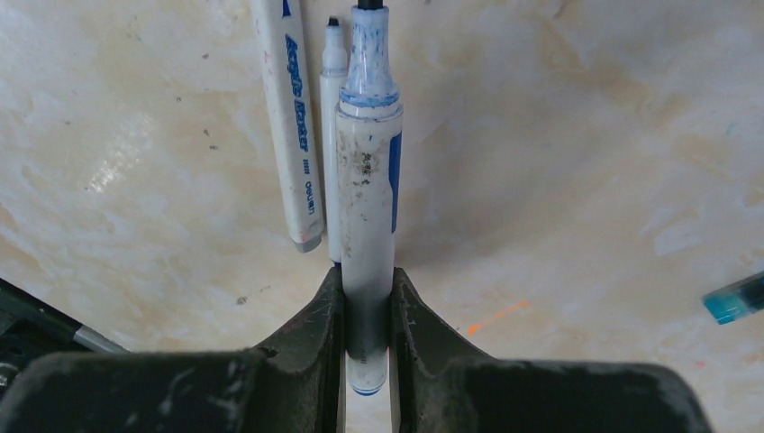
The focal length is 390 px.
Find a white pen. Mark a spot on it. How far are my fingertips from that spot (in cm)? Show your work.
Where the fingertips would meet: pixel (371, 273), depth ≈ 14.9 cm
White pen: pixel (290, 117), depth ≈ 11.2 cm
Forward = object depth - fingertip depth = 11.2 - 14.9 = -3.7 cm
Right of the fingertips ≈ -2.2 cm
Down from the fingertips ≈ -5.0 cm
Straight-line distance = √(forward² + right² + down²) = √((-3.7)² + (-2.2)² + (-5.0)²) = 6.6 cm
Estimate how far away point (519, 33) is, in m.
0.103
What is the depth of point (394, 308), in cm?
10.3
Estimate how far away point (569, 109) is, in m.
0.114
